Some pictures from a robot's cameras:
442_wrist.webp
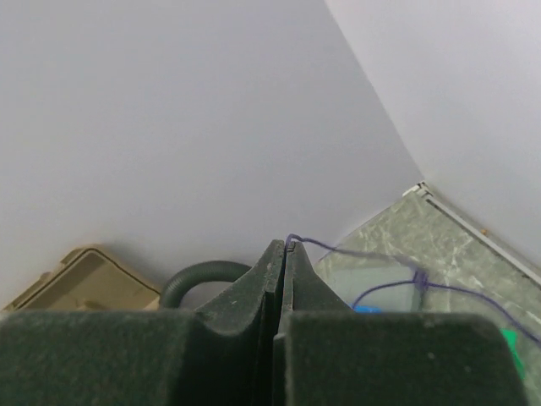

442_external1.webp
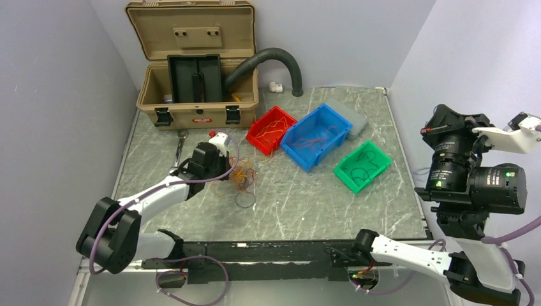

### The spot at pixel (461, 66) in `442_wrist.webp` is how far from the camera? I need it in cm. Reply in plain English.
Roughly 40.8 cm from the viewpoint.

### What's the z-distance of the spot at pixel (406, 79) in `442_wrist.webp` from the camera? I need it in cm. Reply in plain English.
It's roughly 57.2 cm from the lens.

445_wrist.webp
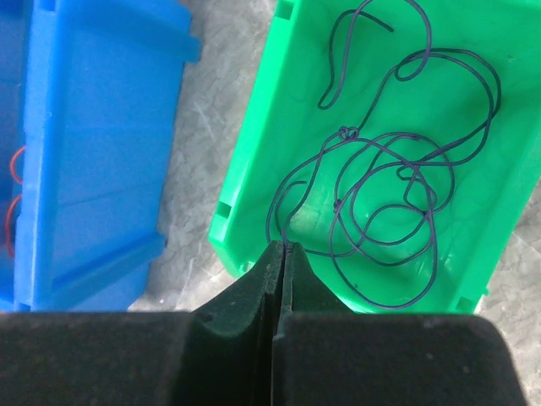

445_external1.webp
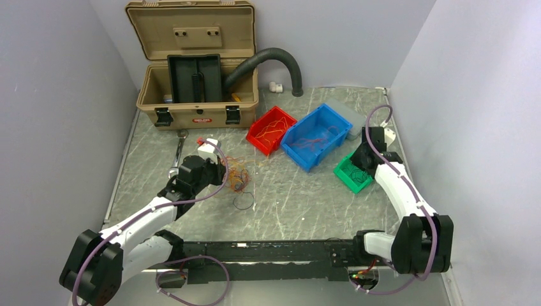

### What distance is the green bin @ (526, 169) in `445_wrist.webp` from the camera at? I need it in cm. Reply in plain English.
Estimated at 13.1 cm.

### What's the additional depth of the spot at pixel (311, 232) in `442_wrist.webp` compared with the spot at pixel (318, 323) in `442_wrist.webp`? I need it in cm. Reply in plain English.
By about 85.1 cm.

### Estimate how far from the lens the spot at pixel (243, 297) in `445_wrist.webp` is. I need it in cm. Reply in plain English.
The camera is 8.7 cm from the spot at pixel (243, 297) in `445_wrist.webp`.

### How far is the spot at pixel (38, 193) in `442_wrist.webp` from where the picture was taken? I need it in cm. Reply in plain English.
Roughly 70.1 cm.

